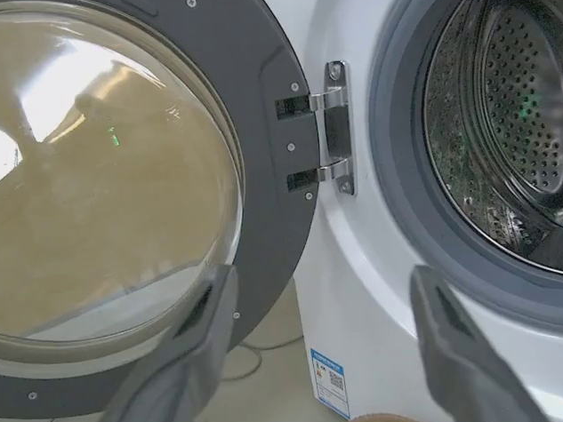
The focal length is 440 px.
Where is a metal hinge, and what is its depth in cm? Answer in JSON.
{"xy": [326, 103], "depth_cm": 44.1}
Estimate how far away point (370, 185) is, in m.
0.48
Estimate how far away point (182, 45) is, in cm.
35.9
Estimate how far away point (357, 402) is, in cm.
63.8
